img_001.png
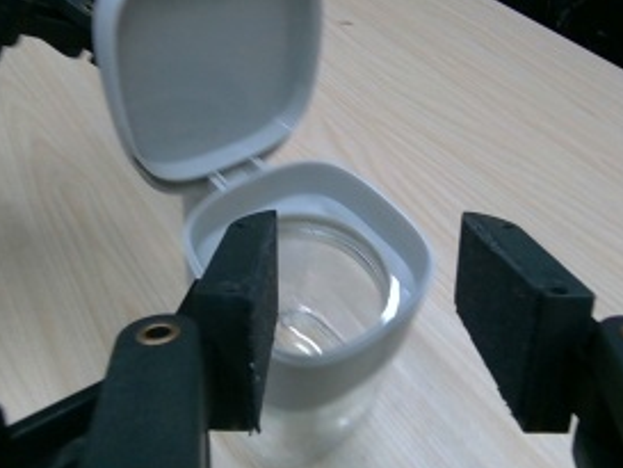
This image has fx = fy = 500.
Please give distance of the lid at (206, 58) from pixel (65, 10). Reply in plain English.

Around 4.7 cm.

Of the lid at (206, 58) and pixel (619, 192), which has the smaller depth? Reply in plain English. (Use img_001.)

The lid at (206, 58) is the nearer one.

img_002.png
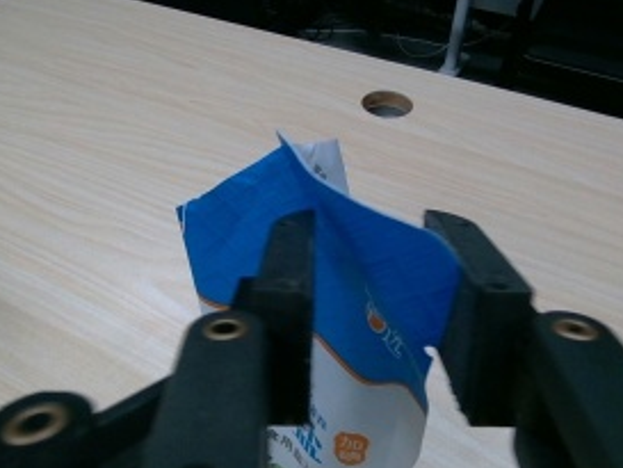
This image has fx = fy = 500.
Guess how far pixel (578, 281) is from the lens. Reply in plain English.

The depth is 32.8 cm.

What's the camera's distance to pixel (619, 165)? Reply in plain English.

Pixel (619, 165) sits about 41.6 cm away.

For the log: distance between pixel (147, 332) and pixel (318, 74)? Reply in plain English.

I get 33.2 cm.

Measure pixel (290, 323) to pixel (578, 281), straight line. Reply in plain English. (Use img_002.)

~31.3 cm

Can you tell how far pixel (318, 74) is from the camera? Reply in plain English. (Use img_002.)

Roughly 51.8 cm.

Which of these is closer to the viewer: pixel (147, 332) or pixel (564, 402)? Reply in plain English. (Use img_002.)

Pixel (564, 402), I think.

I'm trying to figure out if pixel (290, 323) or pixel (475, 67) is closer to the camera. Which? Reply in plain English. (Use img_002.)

The nearer one is pixel (290, 323).

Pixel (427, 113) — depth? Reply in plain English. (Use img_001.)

40.5 cm or so.

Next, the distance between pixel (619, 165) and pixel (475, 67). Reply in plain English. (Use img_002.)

That's roughly 149.1 cm.

